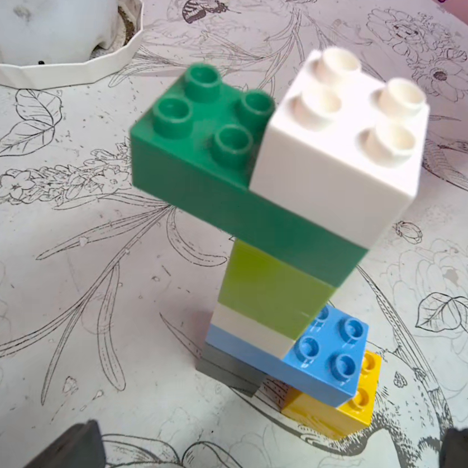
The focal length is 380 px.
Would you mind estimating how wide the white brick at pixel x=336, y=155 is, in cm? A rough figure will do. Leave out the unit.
3
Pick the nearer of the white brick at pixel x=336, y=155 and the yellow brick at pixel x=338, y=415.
white brick
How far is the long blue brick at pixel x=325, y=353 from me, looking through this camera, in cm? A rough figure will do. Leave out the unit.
16
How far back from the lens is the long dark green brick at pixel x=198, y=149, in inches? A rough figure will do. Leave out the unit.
4
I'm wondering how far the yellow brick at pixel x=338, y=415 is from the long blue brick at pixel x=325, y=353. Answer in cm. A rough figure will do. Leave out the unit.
3
